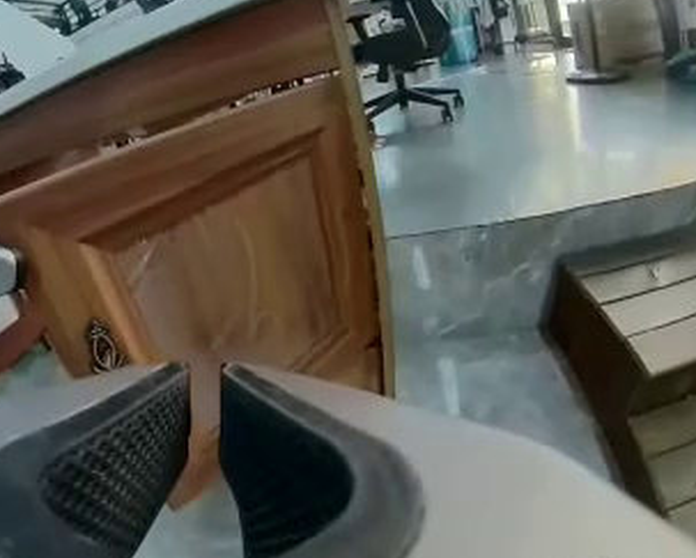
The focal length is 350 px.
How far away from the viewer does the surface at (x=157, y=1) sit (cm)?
40.0 cm
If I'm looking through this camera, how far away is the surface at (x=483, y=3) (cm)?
417.9 cm
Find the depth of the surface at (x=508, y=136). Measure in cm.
130.2 cm
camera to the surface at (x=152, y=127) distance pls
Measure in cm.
28.0 cm
